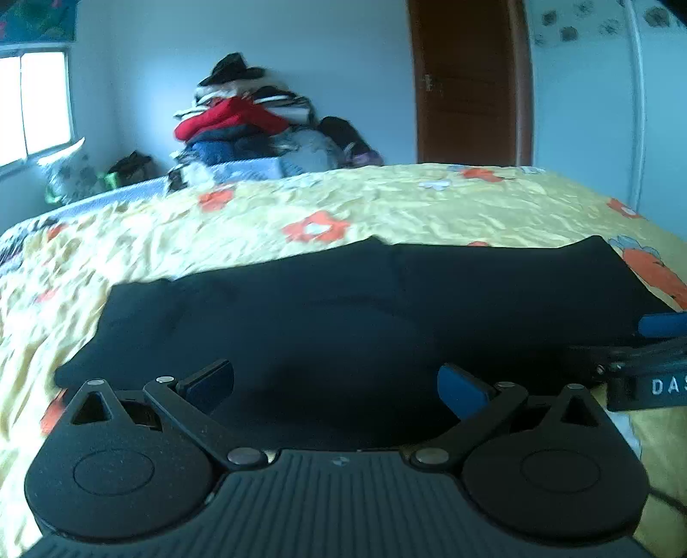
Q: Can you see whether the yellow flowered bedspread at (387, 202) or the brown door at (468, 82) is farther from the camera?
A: the brown door
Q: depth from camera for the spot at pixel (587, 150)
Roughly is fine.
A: 86cm
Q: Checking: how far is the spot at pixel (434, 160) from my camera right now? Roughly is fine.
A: 228cm
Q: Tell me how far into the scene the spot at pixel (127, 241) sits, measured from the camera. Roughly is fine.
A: 45cm
